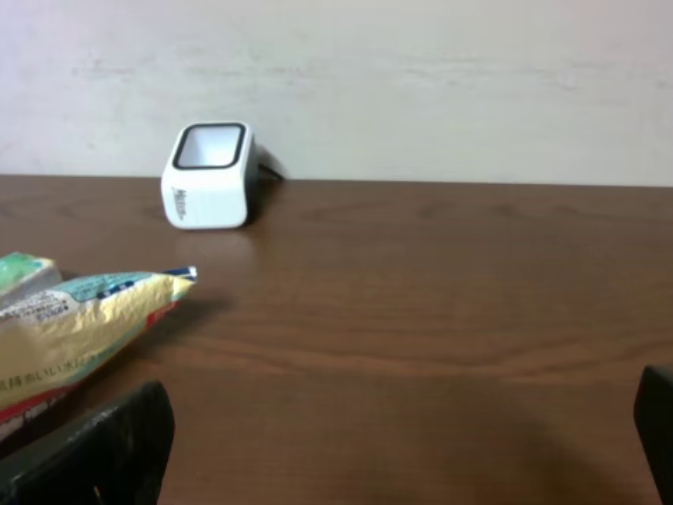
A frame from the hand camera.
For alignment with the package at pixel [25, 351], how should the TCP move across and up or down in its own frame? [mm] left by 204 and down by 83
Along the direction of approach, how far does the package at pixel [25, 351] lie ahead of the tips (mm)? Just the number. 130
